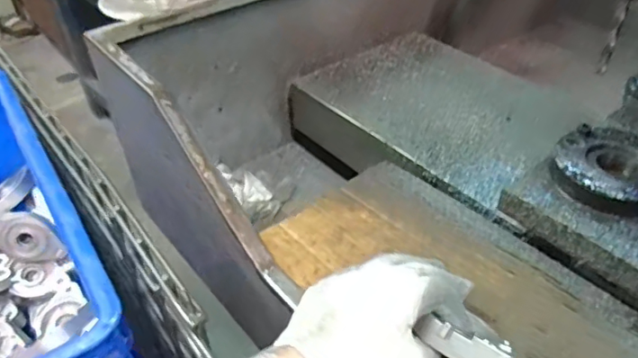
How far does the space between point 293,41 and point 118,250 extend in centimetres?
40.0

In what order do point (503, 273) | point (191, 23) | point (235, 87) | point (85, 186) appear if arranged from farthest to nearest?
point (235, 87), point (191, 23), point (85, 186), point (503, 273)

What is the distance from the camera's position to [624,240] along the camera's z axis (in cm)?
42.1

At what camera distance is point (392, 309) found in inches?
13.87

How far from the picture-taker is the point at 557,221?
445 millimetres

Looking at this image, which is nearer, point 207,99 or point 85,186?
point 85,186

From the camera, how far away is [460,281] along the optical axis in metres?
0.40

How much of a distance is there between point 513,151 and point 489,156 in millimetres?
35

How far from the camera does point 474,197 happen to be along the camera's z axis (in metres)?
0.56

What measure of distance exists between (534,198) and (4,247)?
2.202ft

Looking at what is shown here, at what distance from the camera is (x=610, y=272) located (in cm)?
41.9

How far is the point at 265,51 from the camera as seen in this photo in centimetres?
72.7

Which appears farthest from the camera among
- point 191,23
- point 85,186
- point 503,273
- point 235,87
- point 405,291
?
point 235,87

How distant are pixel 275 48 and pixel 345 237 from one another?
34.2 cm

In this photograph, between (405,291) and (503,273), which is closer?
(405,291)

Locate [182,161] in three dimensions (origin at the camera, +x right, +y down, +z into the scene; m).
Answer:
(-0.123, -0.016, 0.483)

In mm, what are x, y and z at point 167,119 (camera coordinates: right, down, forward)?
(-130, -51, 464)

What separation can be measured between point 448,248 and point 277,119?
0.42m

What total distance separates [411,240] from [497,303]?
9.8cm

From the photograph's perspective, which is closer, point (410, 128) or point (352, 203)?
point (352, 203)

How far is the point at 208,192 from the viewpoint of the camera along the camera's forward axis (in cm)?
46.3

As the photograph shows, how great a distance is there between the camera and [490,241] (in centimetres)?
47.8

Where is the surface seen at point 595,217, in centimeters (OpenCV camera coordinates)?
(23.5, 3.2, 44.3)
